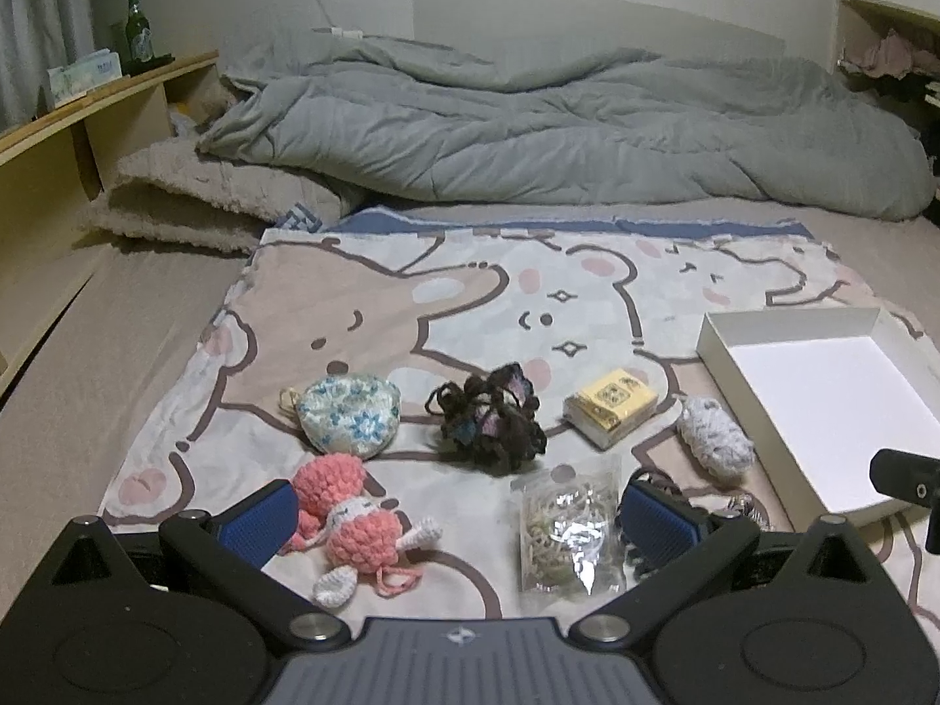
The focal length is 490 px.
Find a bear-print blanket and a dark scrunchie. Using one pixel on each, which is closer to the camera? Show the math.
Bear-print blanket: pixel (461, 299), depth ≈ 59.1 cm
Dark scrunchie: pixel (490, 420), depth ≈ 39.0 cm
Comparison: 39.0 < 59.1
Answer: dark scrunchie
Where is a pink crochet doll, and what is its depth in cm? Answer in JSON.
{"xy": [349, 515], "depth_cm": 32.1}
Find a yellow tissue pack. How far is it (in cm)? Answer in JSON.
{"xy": [612, 407], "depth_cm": 41.2}
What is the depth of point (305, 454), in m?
0.42
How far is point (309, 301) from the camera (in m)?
0.59
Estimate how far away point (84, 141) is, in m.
0.85
